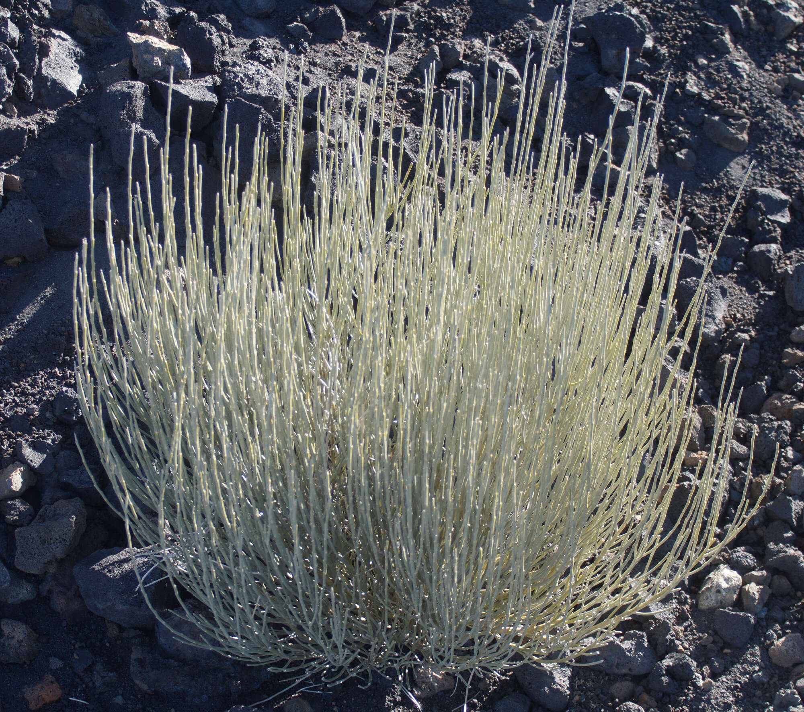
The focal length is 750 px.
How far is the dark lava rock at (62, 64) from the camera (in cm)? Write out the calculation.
Opposite edges: (61, 31), (52, 108)
Actual span ≈ 32.3 cm
Apparent span = √((61 − 52)² + (108 − 31)²) = 78 px
Depth = focal length × actual span / apparent span = 750 × 32.3 / 78 = 310.6 cm
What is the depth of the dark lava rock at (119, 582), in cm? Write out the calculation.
Opposite edges: (79, 588), (172, 589)
Actual span ≈ 25.8 cm
Apparent span = √((172 − 79)² + (589 − 588)²) = 93 px
Depth = focal length × actual span / apparent span = 750 × 25.8 / 93 = 208.1 cm
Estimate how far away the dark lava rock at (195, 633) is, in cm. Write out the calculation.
Opposite edges: (155, 625), (229, 663)
Actual span ≈ 22.0 cm
Apparent span = √((229 − 155)² + (663 − 625)²) = 83 px
Depth = focal length × actual span / apparent span = 750 × 22.0 / 83 = 198.8 cm
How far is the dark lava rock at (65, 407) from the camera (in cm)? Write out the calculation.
Opposite edges: (67, 387), (67, 424)
Actual span ≈ 12.0 cm
Apparent span = 424 − 387 = 37 px
Depth = focal length × actual span / apparent span = 750 × 12.0 / 37 = 243.2 cm
